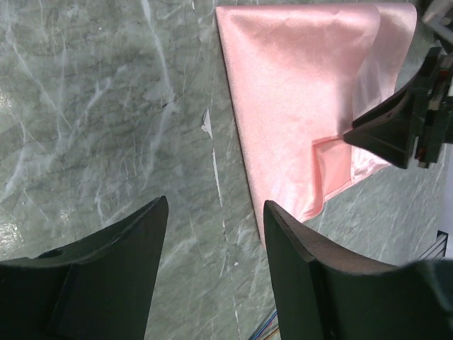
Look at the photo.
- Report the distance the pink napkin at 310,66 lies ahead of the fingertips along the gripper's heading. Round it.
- 0.20 m ahead.
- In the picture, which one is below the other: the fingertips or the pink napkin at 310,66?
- The fingertips appear below the pink napkin at 310,66 in the picture.
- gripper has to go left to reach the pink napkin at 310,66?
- No.
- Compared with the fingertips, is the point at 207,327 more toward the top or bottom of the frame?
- The point at 207,327 is closer to the bottom edge than the fingertips.
